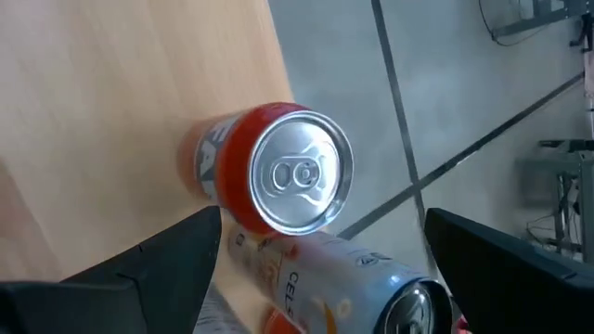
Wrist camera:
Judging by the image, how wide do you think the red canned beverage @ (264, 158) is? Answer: 5.6 cm
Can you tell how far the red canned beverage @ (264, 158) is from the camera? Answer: 11.9 cm
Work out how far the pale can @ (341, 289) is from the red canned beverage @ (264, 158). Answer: 6.7 cm
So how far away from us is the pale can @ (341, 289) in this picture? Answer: 13.3 cm
